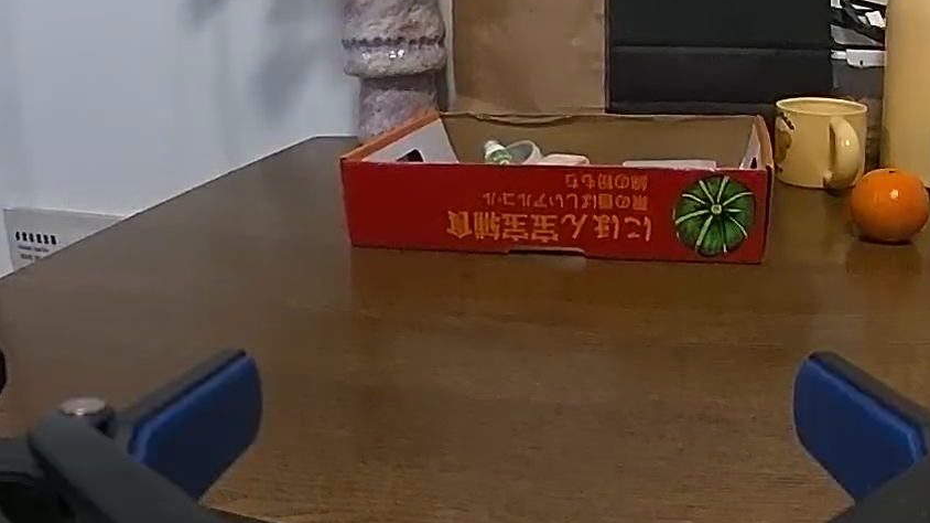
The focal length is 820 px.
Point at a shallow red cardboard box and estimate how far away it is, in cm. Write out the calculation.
Position in the image: (420, 187)
Opposite edges: (341, 184), (770, 190)
Size in the image = sqrt((770 - 341)**2 + (190 - 184)**2) = 429 px
Actual size ~ 32.6 cm
Depth = focal length * actual size / size in the image = 820 * 32.6 / 429 = 62.3 cm
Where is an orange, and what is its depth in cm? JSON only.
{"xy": [891, 206], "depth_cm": 59.1}
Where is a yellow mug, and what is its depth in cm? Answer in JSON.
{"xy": [818, 131], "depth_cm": 76.6}
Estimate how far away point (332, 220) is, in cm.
73.1
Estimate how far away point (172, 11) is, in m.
1.203
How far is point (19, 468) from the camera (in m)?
0.072
